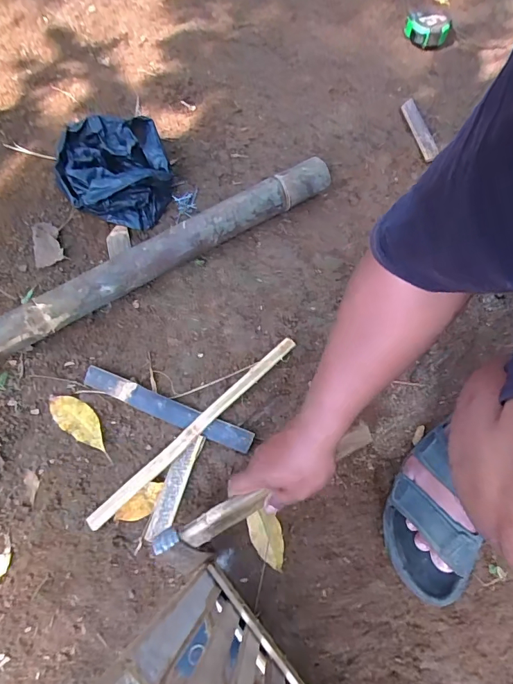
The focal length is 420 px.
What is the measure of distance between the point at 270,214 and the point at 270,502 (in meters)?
0.421

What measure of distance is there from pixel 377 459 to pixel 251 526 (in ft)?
0.623

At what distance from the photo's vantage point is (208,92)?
792mm

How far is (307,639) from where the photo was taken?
0.502 metres

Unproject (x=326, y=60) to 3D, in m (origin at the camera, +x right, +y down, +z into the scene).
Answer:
(0.138, -0.560, 0.836)

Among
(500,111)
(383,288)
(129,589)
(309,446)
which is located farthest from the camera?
(129,589)

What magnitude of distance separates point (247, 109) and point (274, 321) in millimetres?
421

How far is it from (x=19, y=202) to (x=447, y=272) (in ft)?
2.247

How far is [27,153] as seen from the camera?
718mm

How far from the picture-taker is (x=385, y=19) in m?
0.882

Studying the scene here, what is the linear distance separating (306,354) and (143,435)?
25.6 centimetres

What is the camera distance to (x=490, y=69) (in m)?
0.823

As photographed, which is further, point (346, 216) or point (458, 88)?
point (458, 88)

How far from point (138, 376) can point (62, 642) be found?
32.5 cm

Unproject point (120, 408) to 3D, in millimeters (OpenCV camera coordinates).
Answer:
(-187, 91, 582)

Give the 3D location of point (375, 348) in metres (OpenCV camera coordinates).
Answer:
(0.103, 0.006, 0.364)

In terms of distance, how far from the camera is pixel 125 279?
0.591 meters

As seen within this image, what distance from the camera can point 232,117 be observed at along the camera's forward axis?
762 mm

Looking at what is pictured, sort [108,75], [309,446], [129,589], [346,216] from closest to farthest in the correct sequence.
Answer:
[309,446] → [129,589] → [346,216] → [108,75]

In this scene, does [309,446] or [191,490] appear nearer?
[309,446]

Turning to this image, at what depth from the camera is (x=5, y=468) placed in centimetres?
54.8

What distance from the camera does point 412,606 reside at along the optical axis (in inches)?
20.22

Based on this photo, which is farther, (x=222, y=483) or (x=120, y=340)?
(x=120, y=340)
